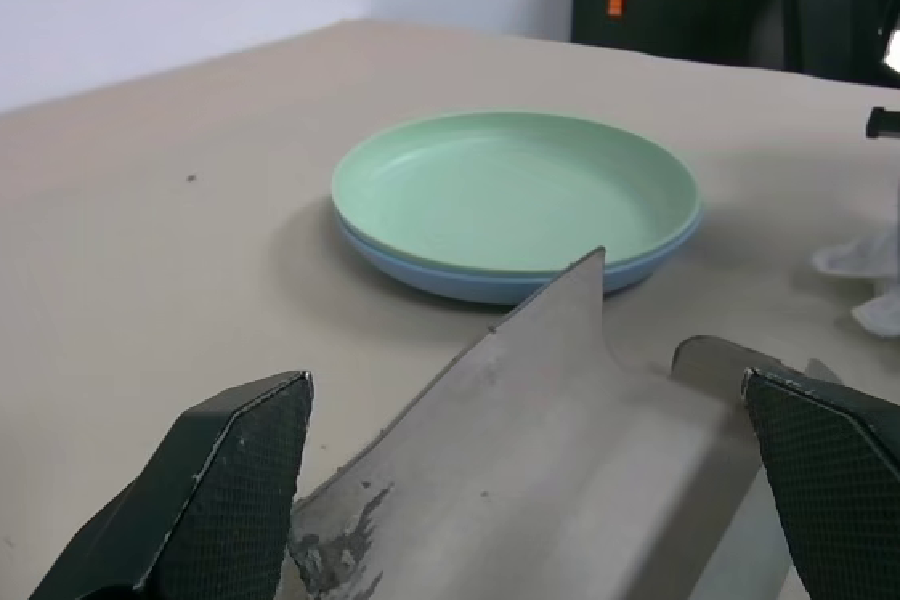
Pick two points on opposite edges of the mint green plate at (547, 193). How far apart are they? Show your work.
Physical span ≈ 19.0 cm
Edges: (332, 193), (697, 193)
Span in pixels = 697 − 332 = 365 px
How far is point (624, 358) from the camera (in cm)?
26.2
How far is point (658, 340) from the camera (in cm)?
27.1
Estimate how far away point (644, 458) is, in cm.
21.9
